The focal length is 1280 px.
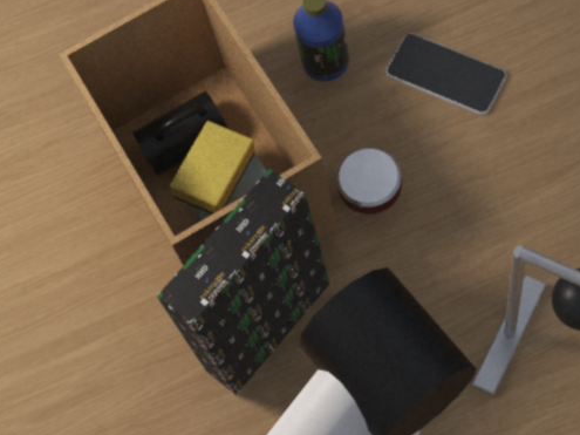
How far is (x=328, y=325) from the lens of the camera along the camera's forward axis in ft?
3.236

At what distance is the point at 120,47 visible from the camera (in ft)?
5.339

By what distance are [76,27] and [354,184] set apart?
1.611 feet

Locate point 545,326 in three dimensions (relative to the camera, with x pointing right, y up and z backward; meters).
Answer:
(0.320, -0.137, -1.608)

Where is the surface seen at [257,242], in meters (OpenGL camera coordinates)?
(-0.035, -0.026, -1.376)

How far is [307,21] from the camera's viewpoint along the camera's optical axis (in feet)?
5.454

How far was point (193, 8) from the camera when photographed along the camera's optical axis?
1.643m

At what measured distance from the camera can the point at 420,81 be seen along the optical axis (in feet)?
5.738

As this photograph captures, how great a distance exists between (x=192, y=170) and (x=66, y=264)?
236mm

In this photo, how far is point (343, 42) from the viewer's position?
171.8 centimetres

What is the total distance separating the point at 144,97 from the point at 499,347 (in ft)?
1.919

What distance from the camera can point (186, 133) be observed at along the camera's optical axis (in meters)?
1.696

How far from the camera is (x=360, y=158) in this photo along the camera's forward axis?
5.532 feet

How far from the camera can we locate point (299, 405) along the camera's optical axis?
101.0 cm

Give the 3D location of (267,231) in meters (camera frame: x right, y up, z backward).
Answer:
(-0.024, -0.015, -1.379)
